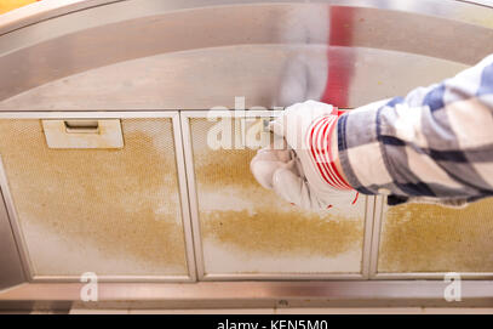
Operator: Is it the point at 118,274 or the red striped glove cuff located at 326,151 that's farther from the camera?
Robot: point at 118,274
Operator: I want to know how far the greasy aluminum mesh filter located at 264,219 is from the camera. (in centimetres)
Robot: 120.9
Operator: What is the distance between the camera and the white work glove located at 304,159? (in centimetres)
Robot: 89.9
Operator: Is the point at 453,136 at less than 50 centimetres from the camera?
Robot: no
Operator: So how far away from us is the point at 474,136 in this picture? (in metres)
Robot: 0.705
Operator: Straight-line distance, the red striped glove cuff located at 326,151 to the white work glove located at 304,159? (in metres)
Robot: 0.084
